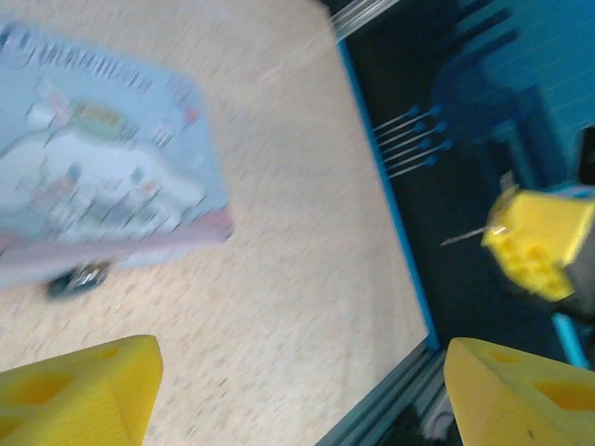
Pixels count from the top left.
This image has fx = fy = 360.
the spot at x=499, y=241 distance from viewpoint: 20 cm
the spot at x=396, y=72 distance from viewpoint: 76 cm
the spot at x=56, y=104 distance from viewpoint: 19 cm
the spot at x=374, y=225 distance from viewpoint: 63 cm
